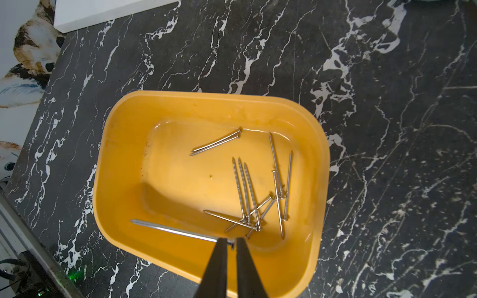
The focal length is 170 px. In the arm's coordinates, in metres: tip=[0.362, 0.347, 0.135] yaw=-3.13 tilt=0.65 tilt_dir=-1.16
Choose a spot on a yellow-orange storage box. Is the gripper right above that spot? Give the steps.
Yellow-orange storage box: at (103, 180)
Where the gripper would land: (259, 208)
Gap right in the image ~ -0.189 m
Gap up in the image ~ 0.030 m
Image right, in the arm's axes = (cos(yaw), sin(yaw)) = (cos(-3.13), sin(-3.13)) = (-1.000, -0.012)
Image up, in the arm's axes = (-sin(yaw), cos(yaw)) = (0.012, -1.000)
Move = gap right * image right + gap up * image up = -0.189 * (-1.000, -0.012) + 0.030 * (0.012, -1.000) = (0.189, -0.028) m
Target = tip + move = (0.362, 0.347) + (0.189, -0.028) = (0.551, 0.319) m
Length of the move = sqrt(0.189**2 + (-0.028)**2) = 0.191 m
Lined up (within 0.02 m)? 0.191 >= 0.02, so no
